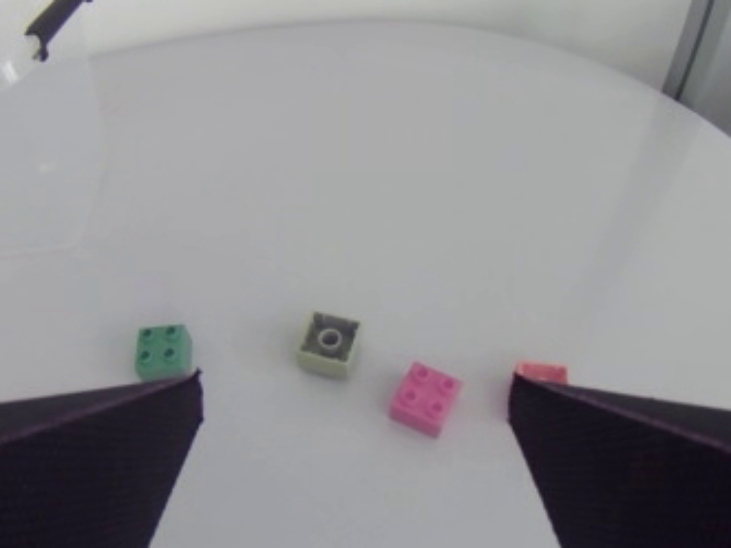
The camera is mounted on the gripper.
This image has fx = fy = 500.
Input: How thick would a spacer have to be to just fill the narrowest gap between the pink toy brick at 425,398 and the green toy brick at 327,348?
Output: approx. 1.2in
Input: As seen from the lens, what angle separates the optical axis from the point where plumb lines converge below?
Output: approx. 39°
